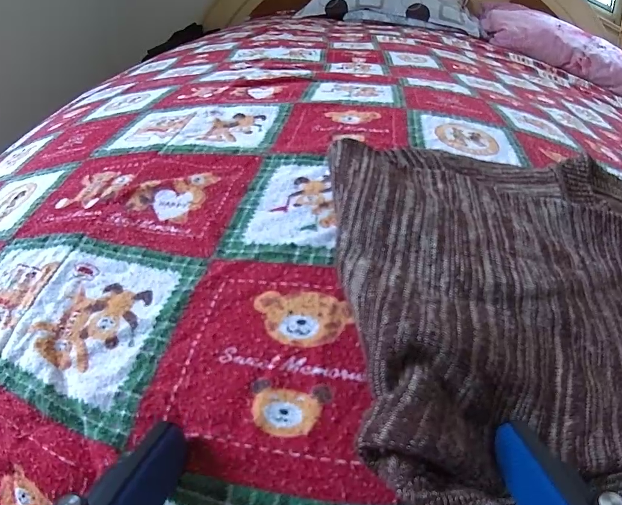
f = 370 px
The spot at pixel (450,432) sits 8 centimeters from the camera.
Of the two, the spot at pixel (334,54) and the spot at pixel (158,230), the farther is the spot at pixel (334,54).
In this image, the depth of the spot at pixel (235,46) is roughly 62 centimeters.
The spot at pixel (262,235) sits 18 centimeters from the camera.
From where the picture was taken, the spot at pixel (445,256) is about 14 centimeters away.
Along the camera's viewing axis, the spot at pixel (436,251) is 14 centimeters out.
